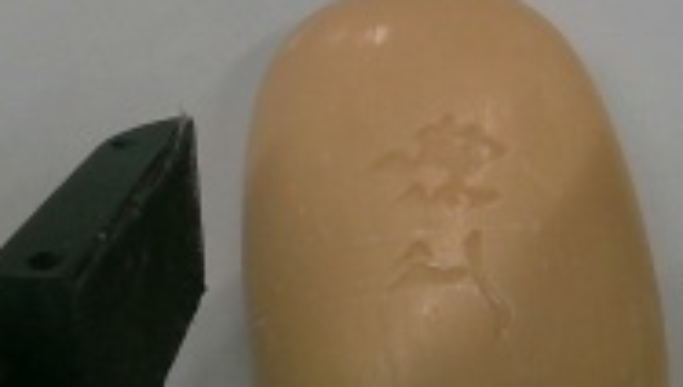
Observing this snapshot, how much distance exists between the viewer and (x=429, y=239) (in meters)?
0.107

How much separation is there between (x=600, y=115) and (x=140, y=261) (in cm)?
7.4

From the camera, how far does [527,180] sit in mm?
110

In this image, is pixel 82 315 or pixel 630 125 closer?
pixel 82 315

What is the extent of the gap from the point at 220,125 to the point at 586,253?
6.8 centimetres

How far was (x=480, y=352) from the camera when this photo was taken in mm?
102

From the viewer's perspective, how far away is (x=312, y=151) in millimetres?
116

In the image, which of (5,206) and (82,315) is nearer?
(82,315)

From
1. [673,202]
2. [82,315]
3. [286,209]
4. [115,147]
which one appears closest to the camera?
[82,315]

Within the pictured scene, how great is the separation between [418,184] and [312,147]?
0.017 m

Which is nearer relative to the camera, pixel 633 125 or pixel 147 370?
pixel 147 370

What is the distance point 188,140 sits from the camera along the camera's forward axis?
0.094 meters

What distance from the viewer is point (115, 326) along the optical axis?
0.074 meters

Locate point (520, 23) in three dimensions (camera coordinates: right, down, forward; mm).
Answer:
(29, -27, 124)

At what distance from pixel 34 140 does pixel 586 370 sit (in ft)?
0.328

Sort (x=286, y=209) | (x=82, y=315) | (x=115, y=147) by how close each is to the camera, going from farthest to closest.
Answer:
1. (x=286, y=209)
2. (x=115, y=147)
3. (x=82, y=315)

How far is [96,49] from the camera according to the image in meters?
0.149

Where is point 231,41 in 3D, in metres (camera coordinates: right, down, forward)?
(-0.021, -0.029, 0.149)

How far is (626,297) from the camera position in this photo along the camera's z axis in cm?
10.7

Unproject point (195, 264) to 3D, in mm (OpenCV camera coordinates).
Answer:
(-19, 9, 103)

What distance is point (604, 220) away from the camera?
11.0 cm

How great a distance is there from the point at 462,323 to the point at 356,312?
0.014 meters
